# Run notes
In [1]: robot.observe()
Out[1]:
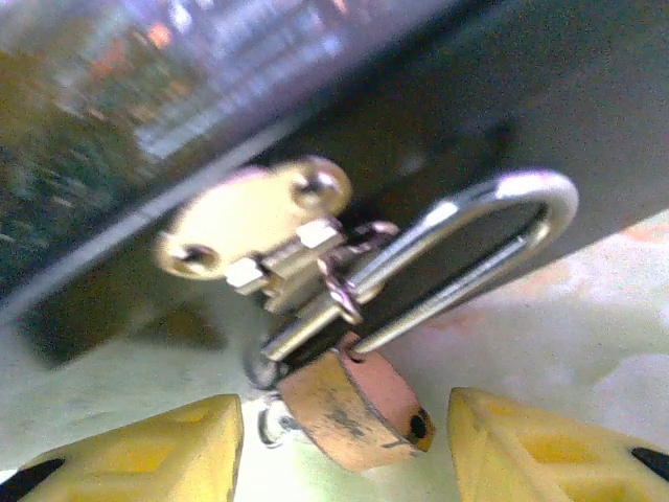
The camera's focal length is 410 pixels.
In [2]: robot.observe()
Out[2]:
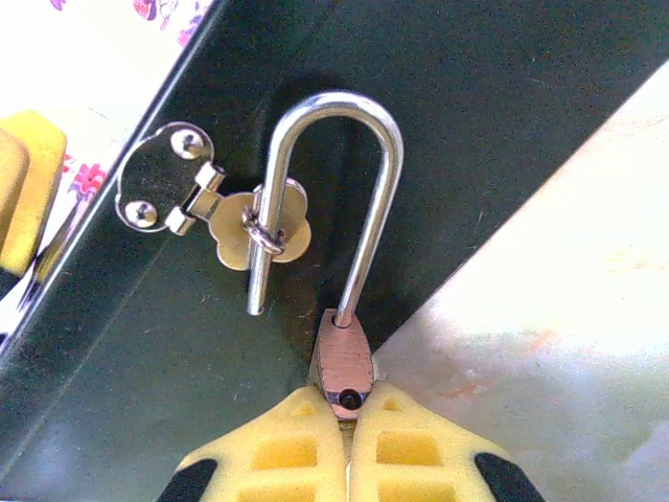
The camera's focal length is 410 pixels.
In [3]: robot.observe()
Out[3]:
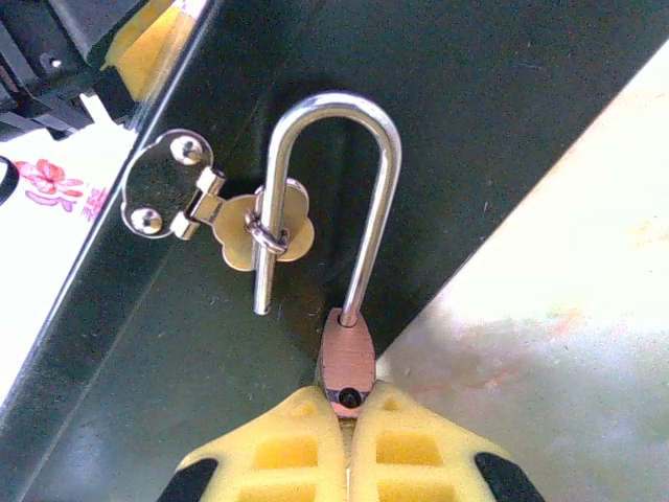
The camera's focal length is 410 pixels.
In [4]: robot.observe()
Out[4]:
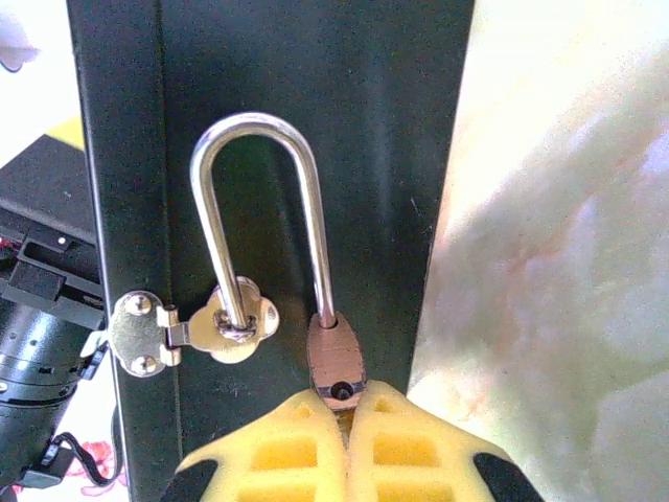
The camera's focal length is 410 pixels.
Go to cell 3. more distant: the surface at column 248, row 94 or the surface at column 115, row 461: the surface at column 115, row 461
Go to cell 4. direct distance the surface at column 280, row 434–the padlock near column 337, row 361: 0.025 m
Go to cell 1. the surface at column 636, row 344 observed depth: 0.089 m
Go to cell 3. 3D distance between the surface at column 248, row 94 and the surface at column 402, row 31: 0.032 m
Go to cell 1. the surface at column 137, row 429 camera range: 0.073 m
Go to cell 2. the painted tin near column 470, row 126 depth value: 0.090 m
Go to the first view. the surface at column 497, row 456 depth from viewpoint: 0.065 m
